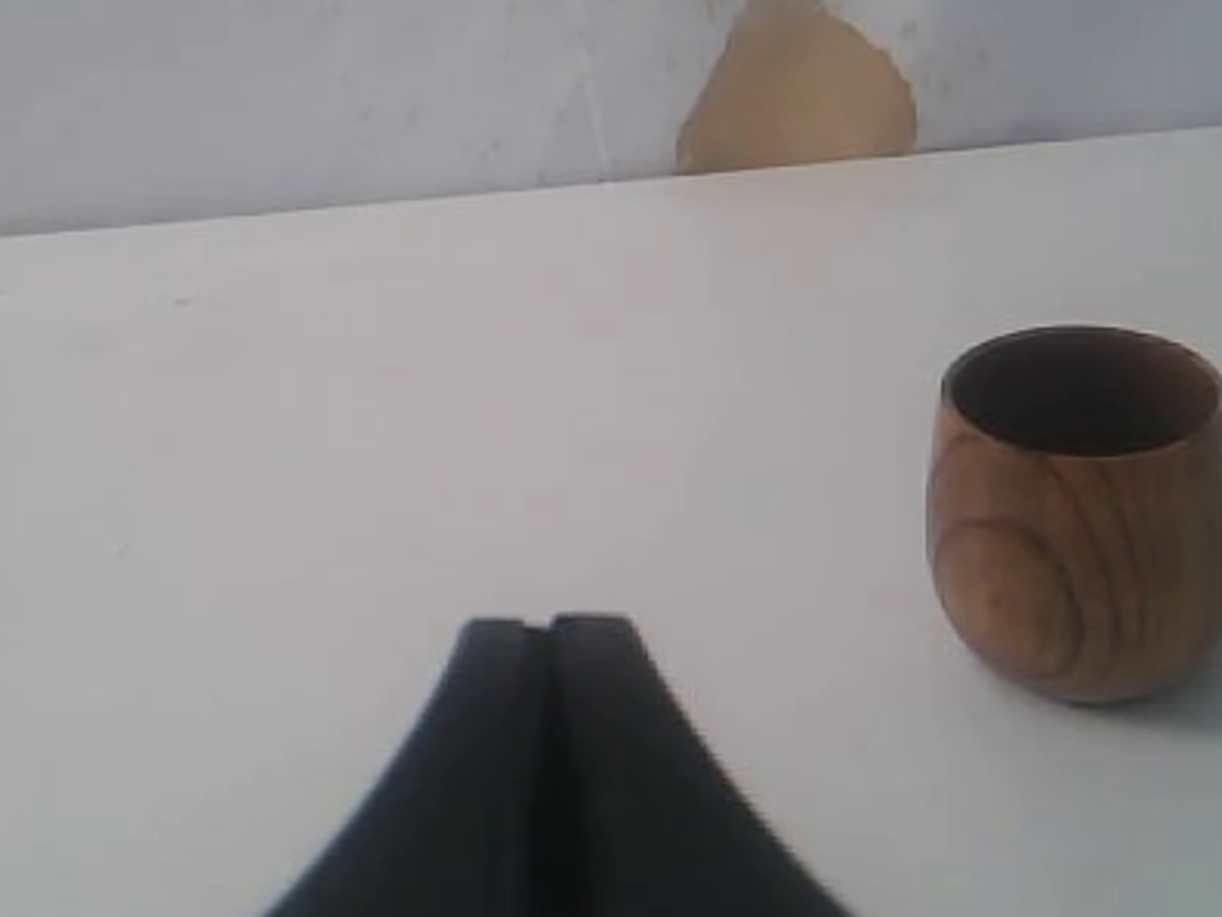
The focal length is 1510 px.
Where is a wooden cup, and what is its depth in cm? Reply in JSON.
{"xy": [1081, 514], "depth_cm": 34.9}
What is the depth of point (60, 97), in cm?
72.7
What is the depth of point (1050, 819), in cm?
35.4
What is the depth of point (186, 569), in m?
0.487
